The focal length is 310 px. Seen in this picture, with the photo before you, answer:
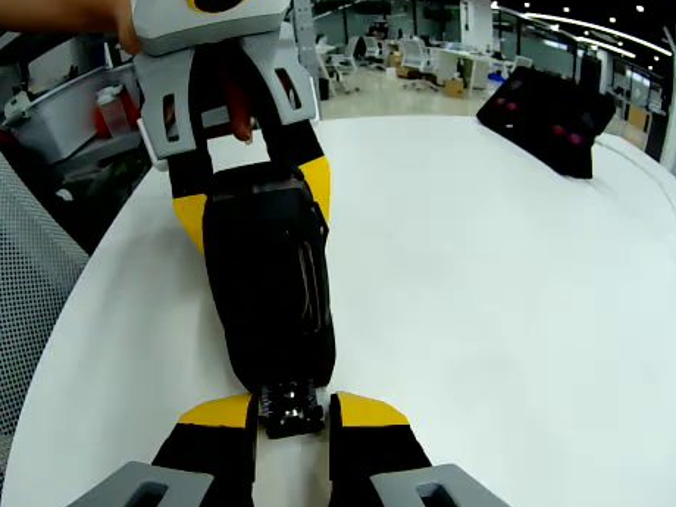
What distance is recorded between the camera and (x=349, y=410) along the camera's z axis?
0.093 meters

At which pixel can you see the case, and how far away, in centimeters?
(269, 279), 10.6 centimeters

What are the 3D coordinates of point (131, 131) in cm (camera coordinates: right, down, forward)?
(-71.7, -43.2, 86.1)

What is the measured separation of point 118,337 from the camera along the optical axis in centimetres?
14.6

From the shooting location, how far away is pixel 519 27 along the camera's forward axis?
141.92 inches

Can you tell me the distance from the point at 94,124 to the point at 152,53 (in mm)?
1224

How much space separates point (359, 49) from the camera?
4.603 metres

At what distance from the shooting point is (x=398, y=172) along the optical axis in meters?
0.286

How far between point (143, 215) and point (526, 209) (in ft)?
1.174

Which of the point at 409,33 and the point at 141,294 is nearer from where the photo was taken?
the point at 141,294

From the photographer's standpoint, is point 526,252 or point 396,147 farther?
point 396,147

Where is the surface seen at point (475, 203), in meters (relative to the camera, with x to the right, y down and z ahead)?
(0.118, -0.040, 0.244)

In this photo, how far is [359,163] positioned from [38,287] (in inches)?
12.83

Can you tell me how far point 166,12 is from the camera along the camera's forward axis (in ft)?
0.290

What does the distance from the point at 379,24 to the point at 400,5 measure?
605 millimetres

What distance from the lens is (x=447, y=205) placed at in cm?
24.3

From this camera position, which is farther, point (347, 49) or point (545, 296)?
point (347, 49)

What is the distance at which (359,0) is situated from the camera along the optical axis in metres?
4.295

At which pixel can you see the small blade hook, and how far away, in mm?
[294, 409], 109 mm
